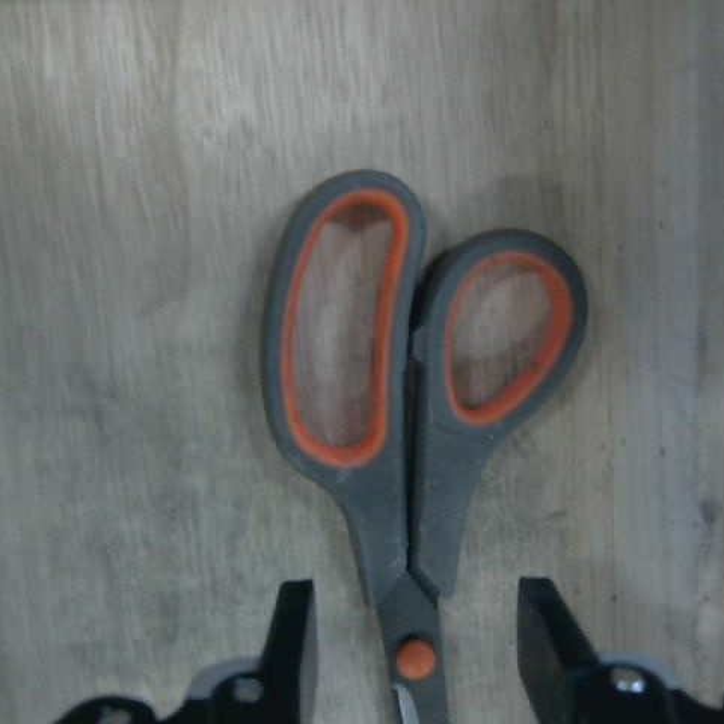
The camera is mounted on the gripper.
Centering the claw on the scissors at column 389, row 506 means moving it 0.6 cm left and 2.2 cm up.
In the pointing direction, the distance still to close between the jaws and the scissors at column 389, row 506 is 1.2 cm.
